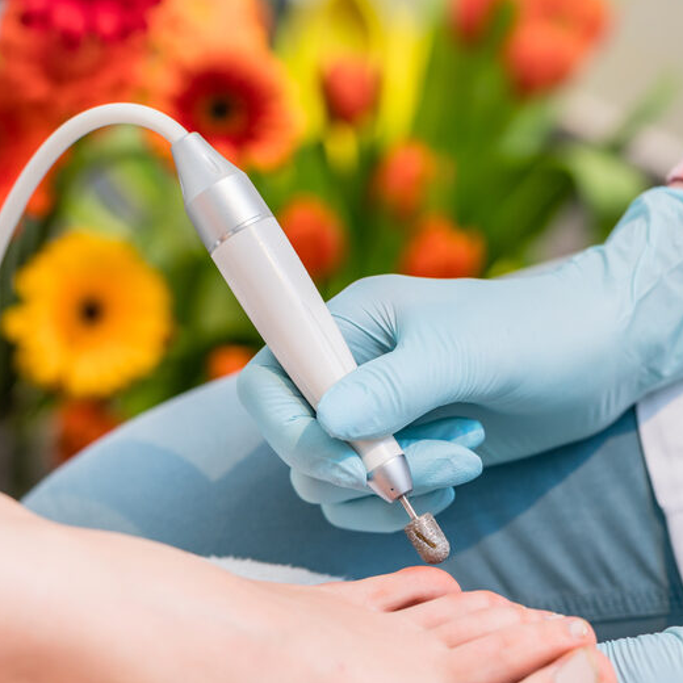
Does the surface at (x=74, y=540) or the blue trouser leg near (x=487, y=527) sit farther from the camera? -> the blue trouser leg near (x=487, y=527)
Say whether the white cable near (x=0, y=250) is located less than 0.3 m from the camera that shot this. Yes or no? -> no
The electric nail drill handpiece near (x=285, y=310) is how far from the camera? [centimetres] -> 44.2 cm
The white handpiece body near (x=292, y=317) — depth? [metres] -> 0.443 m
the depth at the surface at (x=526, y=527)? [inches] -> 19.5 in
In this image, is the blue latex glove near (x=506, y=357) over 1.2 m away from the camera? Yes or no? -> no
